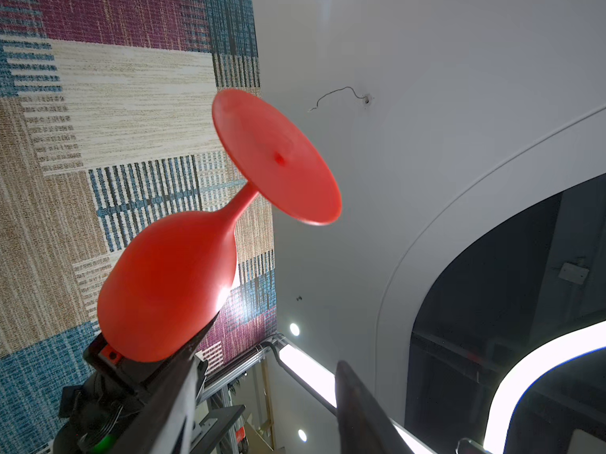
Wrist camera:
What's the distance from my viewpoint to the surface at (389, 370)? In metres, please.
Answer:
2.23 metres
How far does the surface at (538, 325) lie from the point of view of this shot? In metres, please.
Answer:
1.94 metres
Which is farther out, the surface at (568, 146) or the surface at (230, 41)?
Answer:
the surface at (568, 146)
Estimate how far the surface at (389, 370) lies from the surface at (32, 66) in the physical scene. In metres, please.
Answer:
2.52 metres
